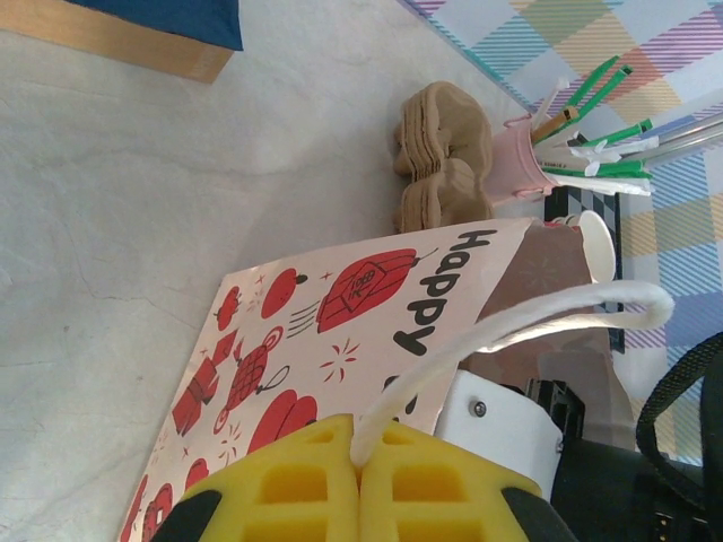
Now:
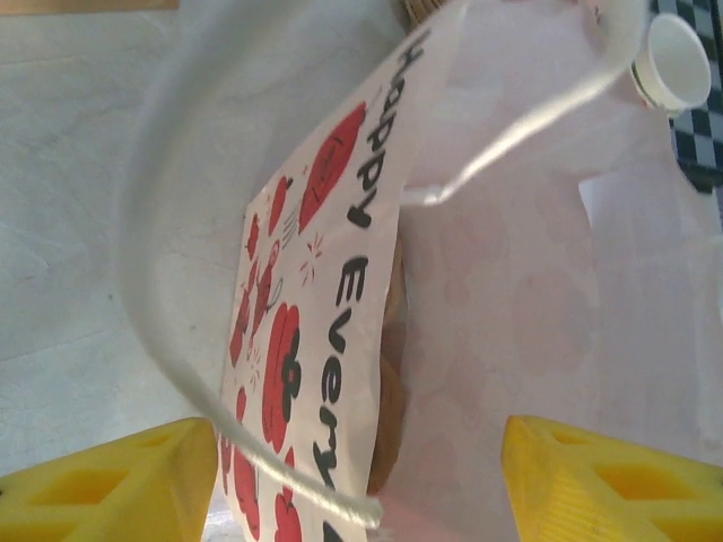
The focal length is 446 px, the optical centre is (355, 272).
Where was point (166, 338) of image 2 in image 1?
[109, 383]
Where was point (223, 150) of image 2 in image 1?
[216, 216]
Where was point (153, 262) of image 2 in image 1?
[119, 304]
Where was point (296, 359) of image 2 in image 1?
hidden
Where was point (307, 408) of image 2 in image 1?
hidden
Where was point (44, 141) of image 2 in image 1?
[51, 162]
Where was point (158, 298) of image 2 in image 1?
[114, 341]
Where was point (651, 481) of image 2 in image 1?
on the gripper
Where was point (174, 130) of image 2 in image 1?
[177, 186]
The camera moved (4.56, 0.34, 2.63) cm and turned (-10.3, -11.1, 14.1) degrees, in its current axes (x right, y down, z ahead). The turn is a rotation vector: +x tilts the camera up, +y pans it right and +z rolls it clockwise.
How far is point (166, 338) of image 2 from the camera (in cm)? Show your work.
Same point in image 1: (109, 383)
Lens distortion: small
Corrected for the turn = (109, 383) rotated by (10.3, 11.1, -14.1) degrees = (238, 336)
Disparity in x = 238 − 166 = 72 px
Pixels from centre = 238 − 355 = -117 px
Depth = (focal length × move right − pixels from centre × move ahead) / disparity = (446 × 4.56 − (-117) × 2.63) / 72 = (2033.76 − (-307.71)) / 72 = 2341.47 / 72 = 32.5 cm
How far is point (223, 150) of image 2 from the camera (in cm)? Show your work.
Same point in image 1: (216, 216)
Lens distortion: small
Corrected for the turn = (216, 216) rotated by (10.3, 11.1, -14.1) degrees = (284, 162)
Disparity in x = 284 − 223 = 61 px
Pixels from centre = 284 − 355 = -71 px
Depth = (focal length × move right − pixels from centre × move ahead) / disparity = (446 × 4.56 − (-71) × 2.63) / 61 = (2033.76 − (-186.73)) / 61 = 2220.49 / 61 = 36.4 cm
